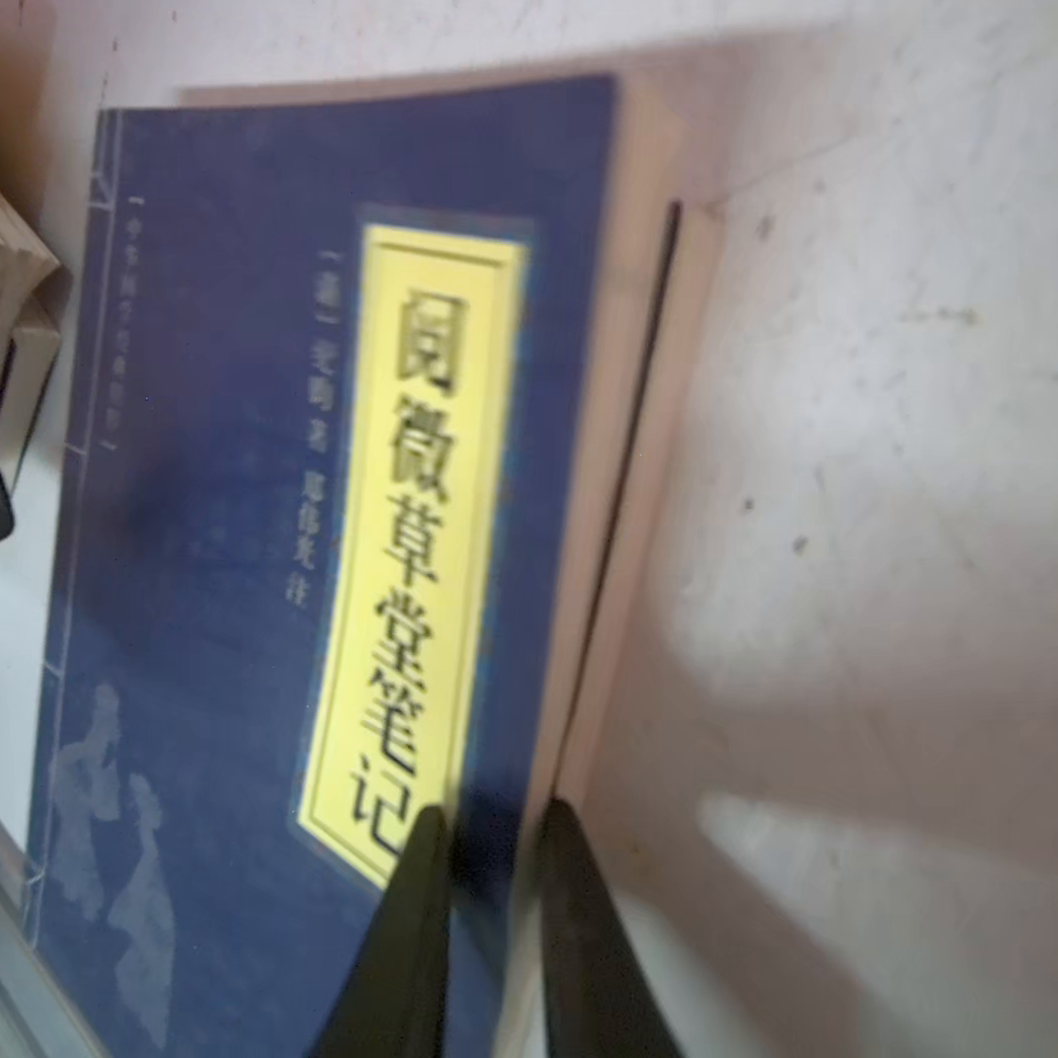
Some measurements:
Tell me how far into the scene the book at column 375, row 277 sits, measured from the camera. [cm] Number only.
10
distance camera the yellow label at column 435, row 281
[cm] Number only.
10
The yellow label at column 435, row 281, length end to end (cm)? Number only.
10
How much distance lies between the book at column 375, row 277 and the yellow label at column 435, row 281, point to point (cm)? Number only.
1
